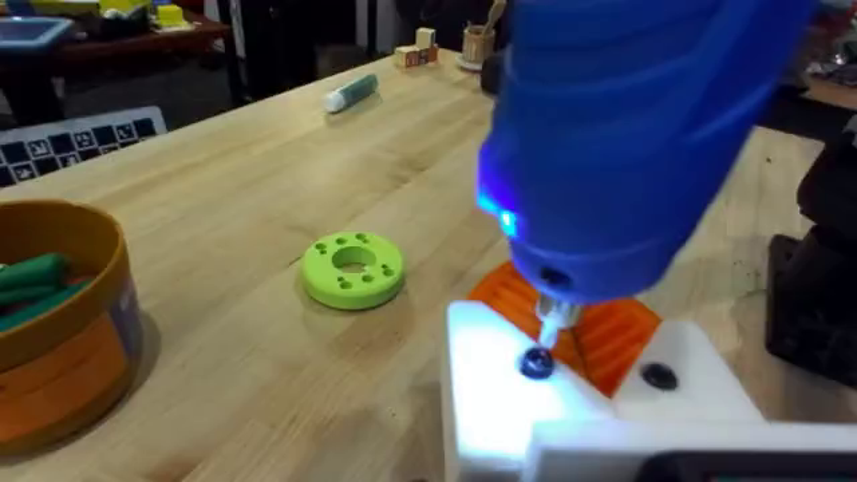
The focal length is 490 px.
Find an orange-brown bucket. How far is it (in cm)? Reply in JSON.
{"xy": [70, 352], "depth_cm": 26.2}
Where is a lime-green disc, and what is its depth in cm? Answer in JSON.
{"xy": [352, 267], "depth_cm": 43.7}
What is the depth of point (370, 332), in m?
0.382
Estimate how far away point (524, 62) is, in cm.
9.8
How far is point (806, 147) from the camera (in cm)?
76.9
